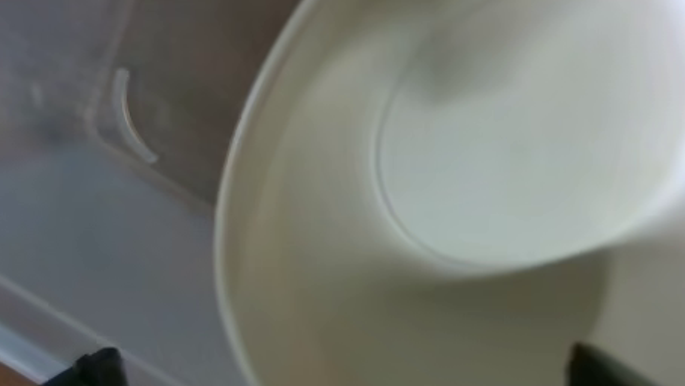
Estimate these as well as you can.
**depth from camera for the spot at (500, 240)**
~165mm

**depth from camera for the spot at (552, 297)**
~166mm

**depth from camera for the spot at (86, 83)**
~201mm

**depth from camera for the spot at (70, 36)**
~197mm

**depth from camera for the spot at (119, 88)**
~199mm

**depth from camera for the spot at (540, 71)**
~150mm

